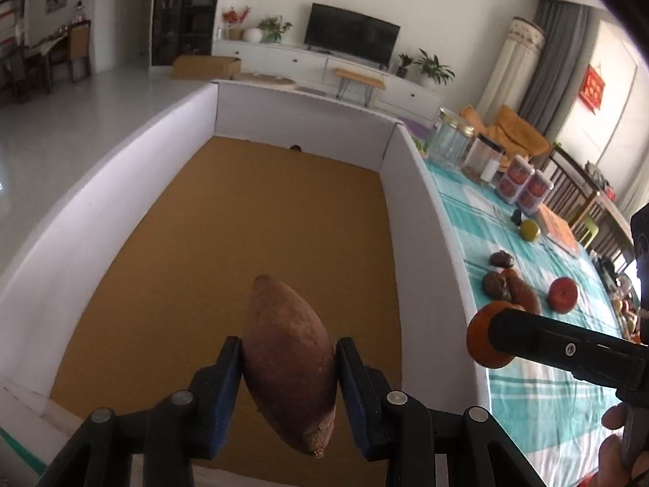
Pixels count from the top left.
Trimming the image from the top edge downward, which of the sweet potato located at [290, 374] or the yellow fruit located at [527, 232] stays visible longer? The sweet potato
From the camera's view, which side of the sweet potato should I push, left or right, to slide it toward the yellow fruit located at [527, 232]? Left
To push the sweet potato toward the yellow fruit located at [527, 232], should I put my hand on the right or left side of the sweet potato, as seen from the camera? Left
If this photo were flipped upside down, would the sweet potato appear below the yellow fruit located at [527, 232]? No
A rangefinder aimed at the sweet potato accidentally measured the yellow fruit located at [527, 232] instead. Is the resulting reading for the sweet potato too low or too high? Too high
